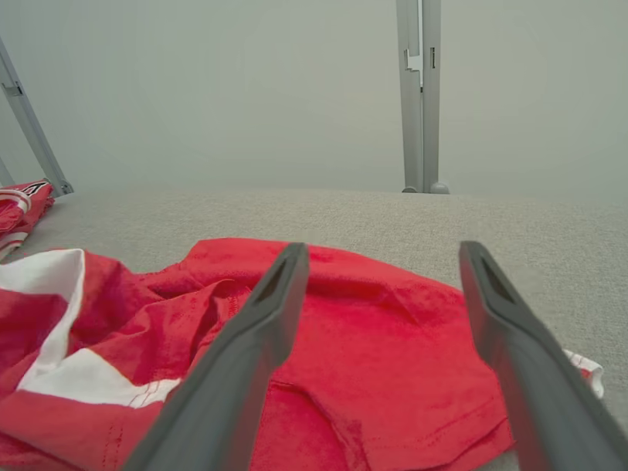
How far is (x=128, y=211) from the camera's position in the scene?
526 mm

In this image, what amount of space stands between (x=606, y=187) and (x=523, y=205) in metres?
0.39

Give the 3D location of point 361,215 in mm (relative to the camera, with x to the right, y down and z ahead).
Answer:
(52, -21, 416)

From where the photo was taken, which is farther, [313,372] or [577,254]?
[577,254]

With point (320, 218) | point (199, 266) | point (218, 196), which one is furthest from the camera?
point (218, 196)

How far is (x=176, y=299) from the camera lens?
0.883 feet

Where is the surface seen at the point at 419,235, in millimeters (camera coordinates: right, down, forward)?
(103, 0, 363)

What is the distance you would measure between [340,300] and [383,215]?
6.42 inches

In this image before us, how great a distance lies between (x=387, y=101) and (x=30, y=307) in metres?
0.63

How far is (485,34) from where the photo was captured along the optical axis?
0.60 m

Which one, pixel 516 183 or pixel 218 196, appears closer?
pixel 218 196

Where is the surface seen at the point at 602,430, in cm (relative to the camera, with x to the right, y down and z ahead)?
(4.4, 3.0, 5.4)

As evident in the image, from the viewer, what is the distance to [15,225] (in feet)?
1.53

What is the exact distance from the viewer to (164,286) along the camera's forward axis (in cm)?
28.6

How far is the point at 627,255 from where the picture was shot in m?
0.29

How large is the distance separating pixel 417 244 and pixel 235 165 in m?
0.66

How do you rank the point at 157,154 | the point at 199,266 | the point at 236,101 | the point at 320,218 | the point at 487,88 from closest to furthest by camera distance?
the point at 199,266 < the point at 320,218 < the point at 487,88 < the point at 236,101 < the point at 157,154

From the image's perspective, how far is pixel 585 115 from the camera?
1.932 ft

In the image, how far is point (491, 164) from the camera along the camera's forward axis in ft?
2.29

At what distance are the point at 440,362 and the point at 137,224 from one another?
39.2cm

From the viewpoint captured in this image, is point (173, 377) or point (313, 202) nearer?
point (173, 377)

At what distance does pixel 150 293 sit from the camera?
0.913 ft

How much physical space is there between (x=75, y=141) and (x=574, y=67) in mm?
1163
